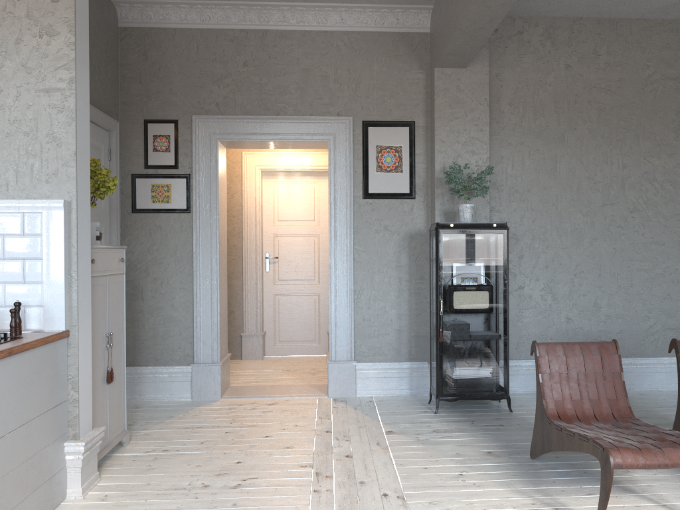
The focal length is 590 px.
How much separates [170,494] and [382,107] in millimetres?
3434

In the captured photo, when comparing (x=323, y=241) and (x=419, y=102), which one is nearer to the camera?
(x=419, y=102)

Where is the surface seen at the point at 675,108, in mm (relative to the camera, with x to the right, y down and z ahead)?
(2763, -1307, 5249)

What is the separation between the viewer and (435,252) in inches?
178

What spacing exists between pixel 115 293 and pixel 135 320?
138cm

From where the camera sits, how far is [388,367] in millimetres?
5053

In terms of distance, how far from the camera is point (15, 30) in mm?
2980

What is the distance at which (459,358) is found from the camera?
4.51 meters

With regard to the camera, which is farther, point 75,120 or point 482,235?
point 482,235

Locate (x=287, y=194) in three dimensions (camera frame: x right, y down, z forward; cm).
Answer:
(-93, -72, 699)

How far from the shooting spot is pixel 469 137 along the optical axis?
493 cm

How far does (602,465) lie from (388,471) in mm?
1207

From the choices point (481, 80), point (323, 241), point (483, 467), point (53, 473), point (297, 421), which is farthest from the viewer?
point (323, 241)

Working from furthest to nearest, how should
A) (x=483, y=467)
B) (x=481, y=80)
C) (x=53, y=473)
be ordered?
(x=481, y=80)
(x=483, y=467)
(x=53, y=473)

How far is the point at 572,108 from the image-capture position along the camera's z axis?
5.19m

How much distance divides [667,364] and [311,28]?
169 inches

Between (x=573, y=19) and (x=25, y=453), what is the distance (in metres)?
5.15

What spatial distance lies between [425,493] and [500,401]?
1.98 m

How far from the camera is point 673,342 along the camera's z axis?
3523 millimetres

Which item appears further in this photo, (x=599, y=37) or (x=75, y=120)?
(x=599, y=37)

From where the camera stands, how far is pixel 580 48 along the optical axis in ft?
17.0

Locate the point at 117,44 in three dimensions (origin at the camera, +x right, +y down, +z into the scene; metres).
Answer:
(-2.07, -1.76, 4.90)

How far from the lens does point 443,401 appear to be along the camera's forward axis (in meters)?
4.87
